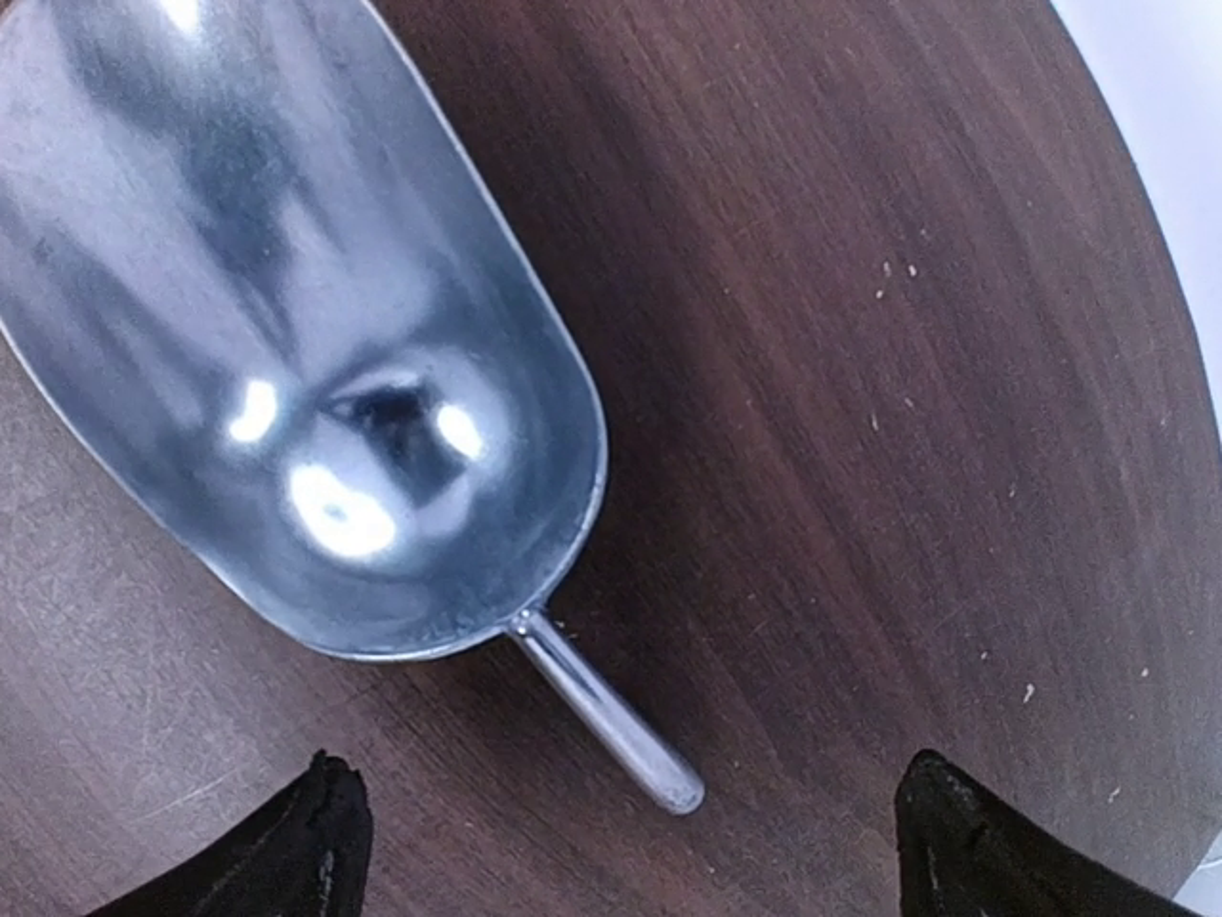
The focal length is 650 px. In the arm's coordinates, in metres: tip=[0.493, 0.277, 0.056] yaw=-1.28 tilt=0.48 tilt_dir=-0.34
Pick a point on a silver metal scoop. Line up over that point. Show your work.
Silver metal scoop: pixel (384, 381)
Spot straight below the gripper: (586, 726)
Error right in the picture ~ -0.035 m
Error up in the picture ~ 0.067 m
Picture right, in the arm's axes = (cos(yaw), sin(yaw)) = (cos(-1.28), sin(-1.28)) = (0.287, -0.958)
Picture up, in the arm's axes = (-sin(yaw), cos(yaw)) = (0.958, 0.287)
Move = error right * picture right + error up * picture up = -0.035 * (0.287, -0.958) + 0.067 * (0.958, 0.287) = (0.054, 0.053) m
Target = tip + move = (0.493, 0.277) + (0.054, 0.053) = (0.547, 0.330) m
Distance to move = sqrt(0.054**2 + 0.053**2) = 0.076 m
Lined up before moving (within 0.02 m)? 0.076 >= 0.02, so no
